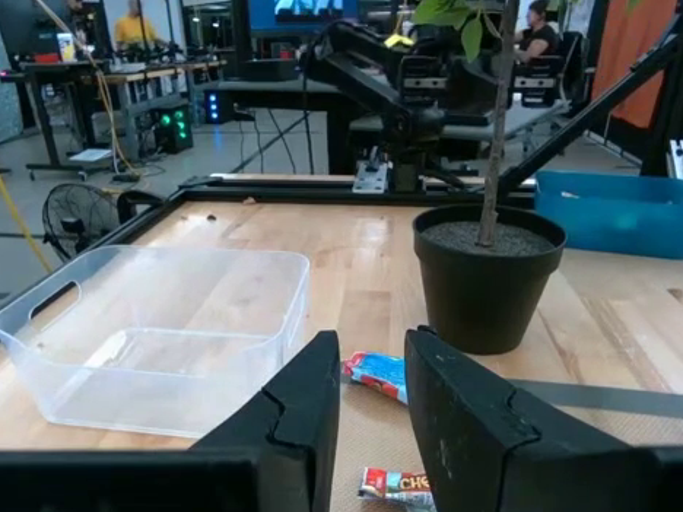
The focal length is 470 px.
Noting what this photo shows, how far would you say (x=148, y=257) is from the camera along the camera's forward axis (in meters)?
0.441

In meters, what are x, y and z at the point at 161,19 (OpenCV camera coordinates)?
(-1.377, -1.807, 3.557)

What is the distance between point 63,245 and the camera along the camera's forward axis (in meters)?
2.045

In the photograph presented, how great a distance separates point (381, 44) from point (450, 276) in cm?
48.8

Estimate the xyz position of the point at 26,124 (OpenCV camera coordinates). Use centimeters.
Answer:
(-275.9, -115.4, 402.7)

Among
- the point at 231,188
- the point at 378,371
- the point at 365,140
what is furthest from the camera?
the point at 365,140

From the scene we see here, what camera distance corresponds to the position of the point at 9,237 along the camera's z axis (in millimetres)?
2524

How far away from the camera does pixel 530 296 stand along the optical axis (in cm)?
37.9

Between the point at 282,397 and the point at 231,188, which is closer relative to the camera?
the point at 282,397

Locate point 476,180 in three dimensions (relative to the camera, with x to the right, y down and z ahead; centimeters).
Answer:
(23.5, -13.2, 83.3)

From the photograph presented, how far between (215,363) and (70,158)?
3711 mm

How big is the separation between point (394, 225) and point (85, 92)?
3.622 m

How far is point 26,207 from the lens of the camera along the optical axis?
9.251ft

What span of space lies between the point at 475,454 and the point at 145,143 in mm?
4095

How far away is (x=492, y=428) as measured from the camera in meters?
0.064

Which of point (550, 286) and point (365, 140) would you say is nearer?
point (550, 286)

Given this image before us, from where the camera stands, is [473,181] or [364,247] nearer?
[364,247]

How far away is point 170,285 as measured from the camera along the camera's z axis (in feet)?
1.536

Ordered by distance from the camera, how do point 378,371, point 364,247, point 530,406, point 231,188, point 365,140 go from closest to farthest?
point 530,406
point 378,371
point 364,247
point 231,188
point 365,140

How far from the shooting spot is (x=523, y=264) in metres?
0.354

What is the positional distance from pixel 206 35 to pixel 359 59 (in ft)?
11.205

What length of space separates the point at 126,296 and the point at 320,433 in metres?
0.453

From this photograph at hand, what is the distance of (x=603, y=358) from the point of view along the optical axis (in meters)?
0.405
